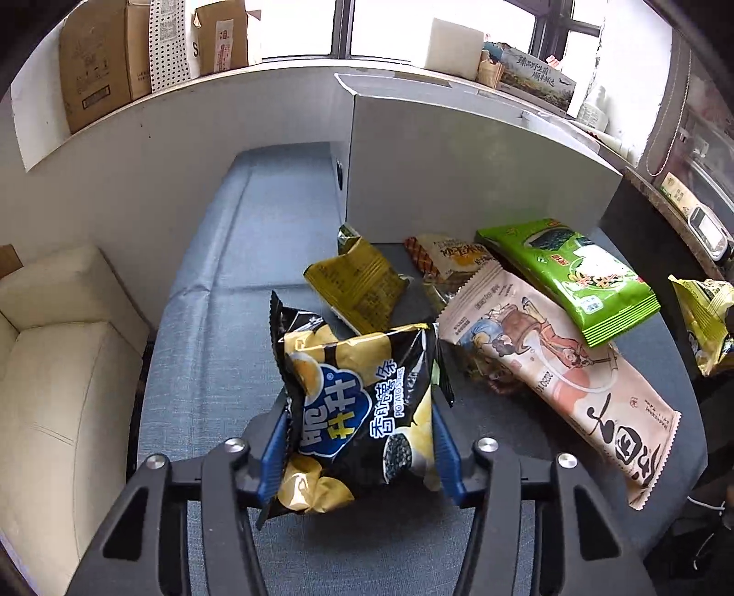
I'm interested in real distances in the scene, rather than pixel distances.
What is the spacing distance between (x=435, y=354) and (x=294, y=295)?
0.11m

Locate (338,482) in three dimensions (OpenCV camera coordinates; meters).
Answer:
(-0.009, 0.061, 0.092)

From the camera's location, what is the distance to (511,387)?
14.3 cm

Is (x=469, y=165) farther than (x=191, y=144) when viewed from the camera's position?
No

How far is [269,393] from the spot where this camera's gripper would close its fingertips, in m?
0.05

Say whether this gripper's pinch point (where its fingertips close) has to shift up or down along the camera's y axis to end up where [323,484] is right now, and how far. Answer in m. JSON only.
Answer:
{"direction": "down", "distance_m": 0.027}

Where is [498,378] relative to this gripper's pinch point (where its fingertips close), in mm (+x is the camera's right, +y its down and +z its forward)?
(77, -1, 13)

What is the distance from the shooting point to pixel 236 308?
0.18 meters

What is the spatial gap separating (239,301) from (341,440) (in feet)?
0.41

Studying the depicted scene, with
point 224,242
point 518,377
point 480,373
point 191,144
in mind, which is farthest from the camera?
point 191,144

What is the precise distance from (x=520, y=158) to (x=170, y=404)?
0.964ft

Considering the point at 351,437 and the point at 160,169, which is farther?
the point at 160,169

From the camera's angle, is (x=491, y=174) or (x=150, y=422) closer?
(x=150, y=422)

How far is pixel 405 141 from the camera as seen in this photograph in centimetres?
15.6

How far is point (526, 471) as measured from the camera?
0.07 metres

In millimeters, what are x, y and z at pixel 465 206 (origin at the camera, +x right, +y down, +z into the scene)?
(84, -90, 204)

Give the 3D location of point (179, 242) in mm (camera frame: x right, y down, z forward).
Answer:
(-364, -150, 463)

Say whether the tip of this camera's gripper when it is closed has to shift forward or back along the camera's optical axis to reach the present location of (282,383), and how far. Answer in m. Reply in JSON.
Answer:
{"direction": "forward", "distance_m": 0.020}

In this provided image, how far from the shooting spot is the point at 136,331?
587 millimetres

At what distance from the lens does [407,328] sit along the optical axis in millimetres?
120

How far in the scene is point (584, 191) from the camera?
19.0 centimetres

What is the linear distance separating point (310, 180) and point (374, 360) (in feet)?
0.84

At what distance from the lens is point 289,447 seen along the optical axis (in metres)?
0.10

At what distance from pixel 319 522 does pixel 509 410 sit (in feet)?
0.41

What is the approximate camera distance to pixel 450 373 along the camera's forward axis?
16.3 centimetres

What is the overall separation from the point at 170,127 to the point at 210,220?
10.00 inches

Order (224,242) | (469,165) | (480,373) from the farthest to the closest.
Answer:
(224,242) > (469,165) > (480,373)
